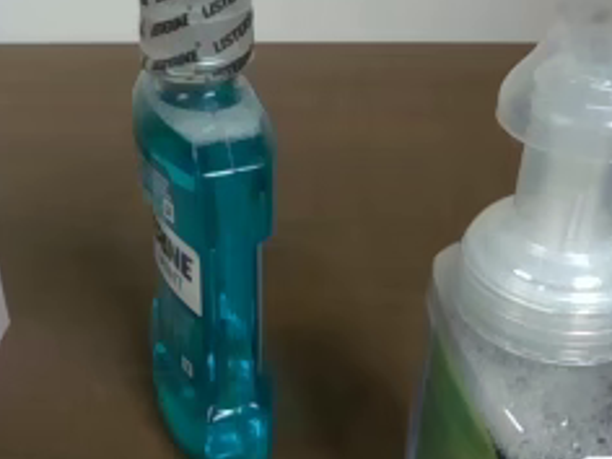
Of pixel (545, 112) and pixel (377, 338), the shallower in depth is pixel (545, 112).
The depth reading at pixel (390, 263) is 405 millimeters.
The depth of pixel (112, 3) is 602 millimeters.
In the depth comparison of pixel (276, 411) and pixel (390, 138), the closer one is pixel (276, 411).
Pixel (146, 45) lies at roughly 230 millimeters from the camera.
